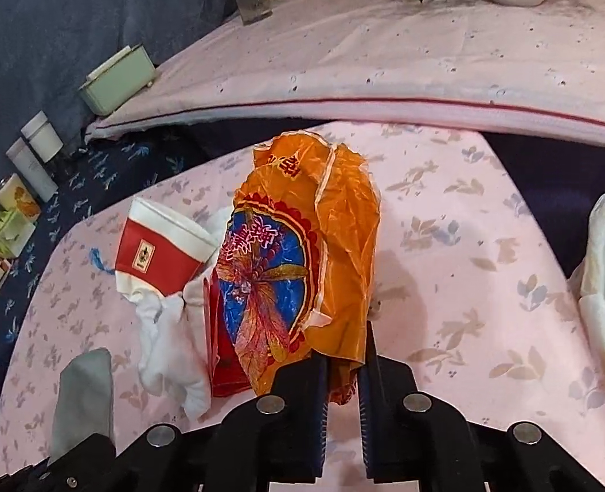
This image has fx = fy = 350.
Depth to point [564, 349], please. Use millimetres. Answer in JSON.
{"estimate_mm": 161}

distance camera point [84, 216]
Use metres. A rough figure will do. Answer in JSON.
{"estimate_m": 0.60}

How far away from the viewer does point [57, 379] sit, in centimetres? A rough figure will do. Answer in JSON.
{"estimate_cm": 31}

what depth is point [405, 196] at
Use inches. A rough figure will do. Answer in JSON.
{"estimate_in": 11}

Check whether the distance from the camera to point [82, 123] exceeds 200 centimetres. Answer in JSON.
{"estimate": false}

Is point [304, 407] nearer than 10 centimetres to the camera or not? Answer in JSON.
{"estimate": true}

